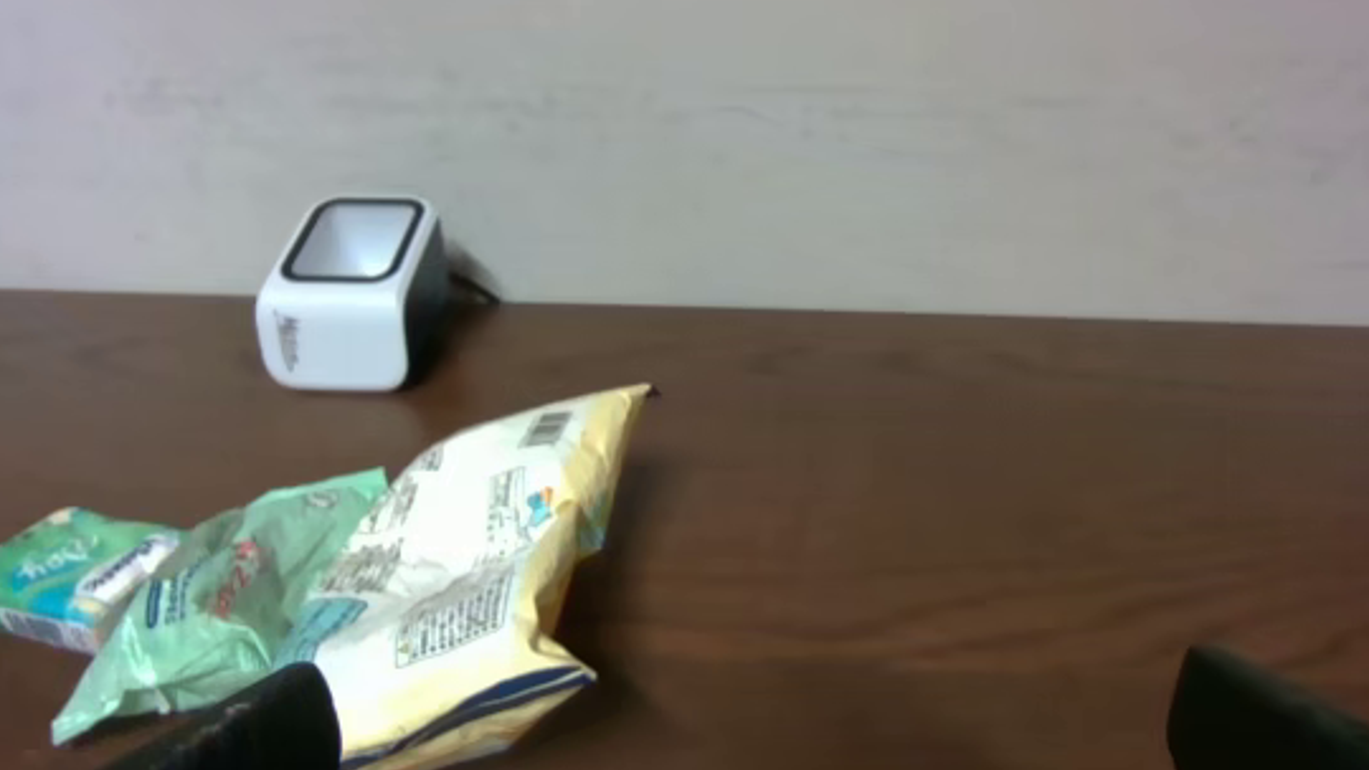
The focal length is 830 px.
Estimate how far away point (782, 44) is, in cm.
51.8
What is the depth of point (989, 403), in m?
0.49
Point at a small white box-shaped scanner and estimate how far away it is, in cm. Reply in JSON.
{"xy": [356, 287], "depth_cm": 47.0}
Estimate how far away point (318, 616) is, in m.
0.28
